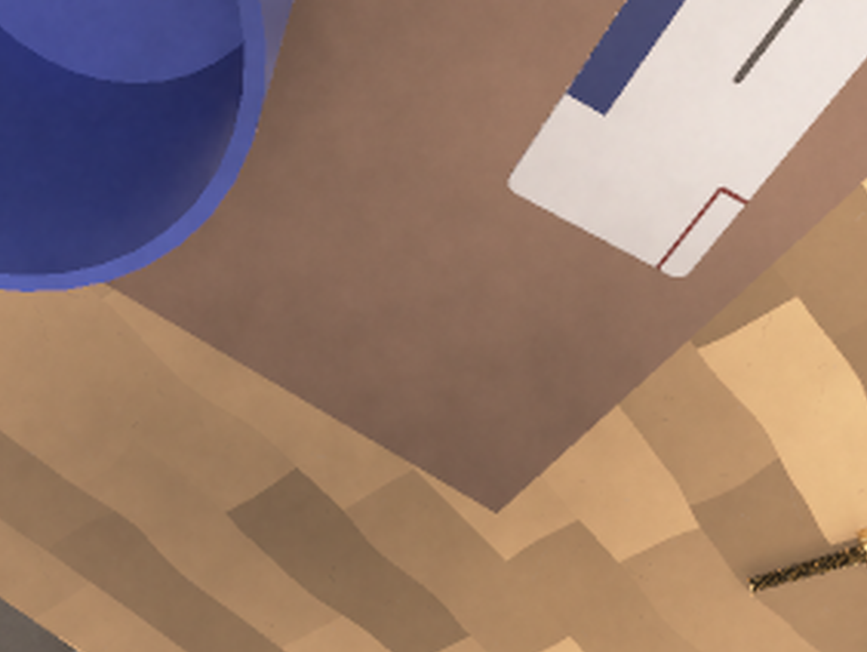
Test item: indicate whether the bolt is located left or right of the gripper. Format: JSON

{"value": "right"}

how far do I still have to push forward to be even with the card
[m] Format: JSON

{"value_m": 0.156}

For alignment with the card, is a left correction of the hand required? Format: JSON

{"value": false}

